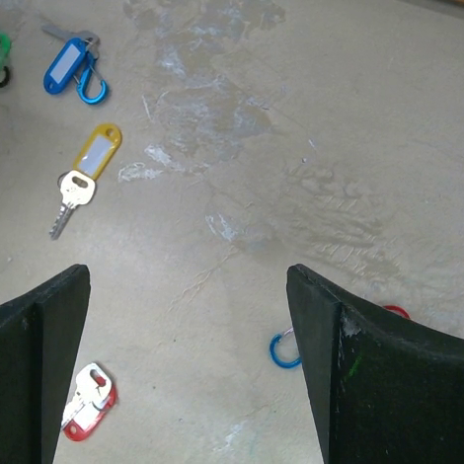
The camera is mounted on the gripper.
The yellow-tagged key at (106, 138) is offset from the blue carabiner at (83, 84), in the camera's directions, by 0.019 meters right, 0.044 meters down and 0.006 meters back.
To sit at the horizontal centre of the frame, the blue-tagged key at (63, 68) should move right.
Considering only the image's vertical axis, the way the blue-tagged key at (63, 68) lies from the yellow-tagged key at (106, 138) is up.
